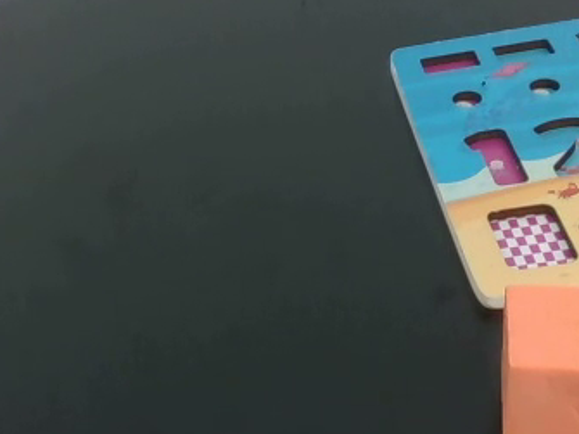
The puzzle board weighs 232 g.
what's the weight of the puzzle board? The puzzle board weighs 232 g.
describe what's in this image A blue and tan puzzle board with empty cutouts lies on a dark surface, with an orange blocky object at the lower right.
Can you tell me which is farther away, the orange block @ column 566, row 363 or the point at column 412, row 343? The point at column 412, row 343
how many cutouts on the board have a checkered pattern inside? Just one cutout shows a checkered pattern.
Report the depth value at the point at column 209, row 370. ~35.9cm
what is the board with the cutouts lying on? It's lying on a dark, flat surface.
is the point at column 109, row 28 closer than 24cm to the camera No
